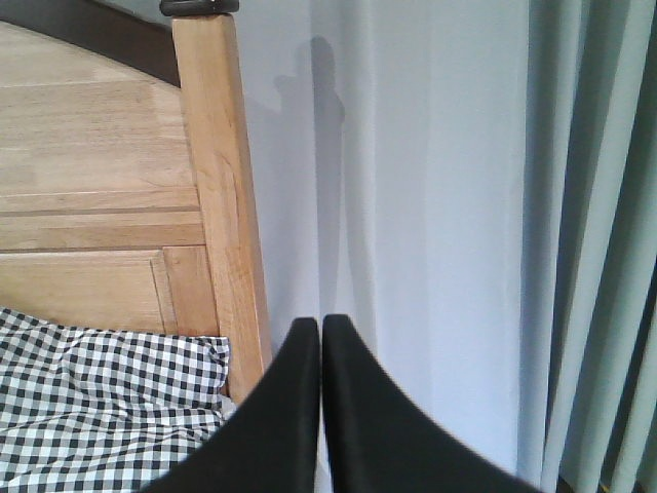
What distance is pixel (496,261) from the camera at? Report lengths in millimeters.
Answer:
The estimated depth of pixel (496,261) from the camera is 759 millimeters.
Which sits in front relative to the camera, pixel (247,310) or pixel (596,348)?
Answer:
Looking at pixel (247,310) and pixel (596,348), what sits nearer the lens is pixel (247,310).
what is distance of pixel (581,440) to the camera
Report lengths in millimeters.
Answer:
In camera coordinates, pixel (581,440) has a depth of 1015 millimeters.
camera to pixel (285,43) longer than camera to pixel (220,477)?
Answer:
yes
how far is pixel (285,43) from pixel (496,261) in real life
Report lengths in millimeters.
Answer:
Taking depth into account, pixel (496,261) and pixel (285,43) are 438 millimeters apart.
